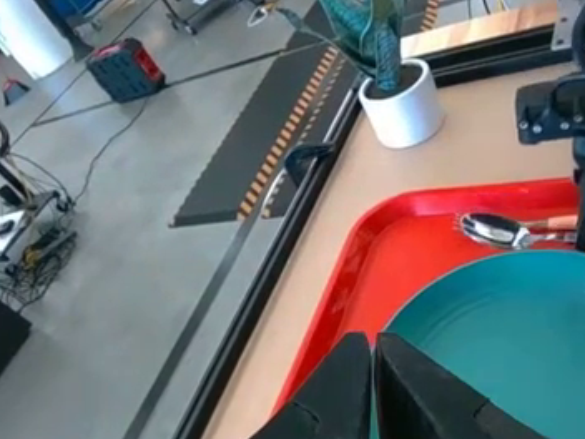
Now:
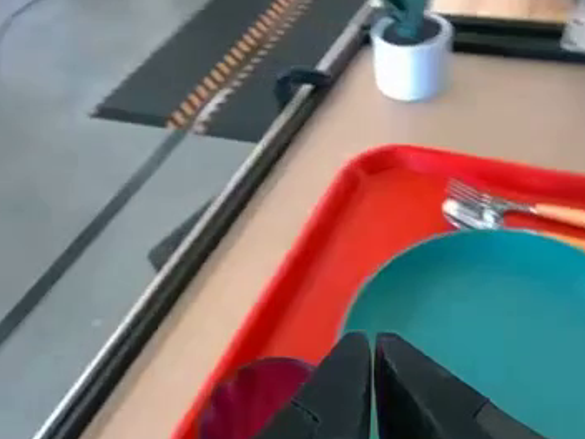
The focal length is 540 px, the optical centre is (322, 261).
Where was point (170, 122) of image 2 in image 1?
[239, 213]
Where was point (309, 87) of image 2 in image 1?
[315, 159]
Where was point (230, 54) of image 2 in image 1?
[280, 136]
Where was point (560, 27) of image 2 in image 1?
[549, 29]
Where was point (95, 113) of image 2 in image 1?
[174, 223]
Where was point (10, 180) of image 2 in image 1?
[115, 301]
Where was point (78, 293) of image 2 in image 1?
[188, 392]
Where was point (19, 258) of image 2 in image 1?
[133, 371]
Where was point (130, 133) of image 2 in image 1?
[207, 233]
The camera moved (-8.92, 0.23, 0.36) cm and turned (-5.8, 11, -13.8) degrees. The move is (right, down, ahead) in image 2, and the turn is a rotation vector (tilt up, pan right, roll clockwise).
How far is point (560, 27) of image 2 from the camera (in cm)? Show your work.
Match in image 1: (549, 29)
Lens distortion: small
With the camera's turn undone = (549, 29) rotated by (5.8, -11, 13.8) degrees = (495, 29)
Disparity in x = 495 - 560 = -65 px
Pixels from centre = 495 - 322 = 173 px
Depth = (focal length * move right - pixels from centre * move ahead) / disparity = (540 * (-8.92) - 173 * 0.36) / (-65) = (-4816.8 - 62.28) / (-65) = -4879.08 / (-65) = 75.1 cm
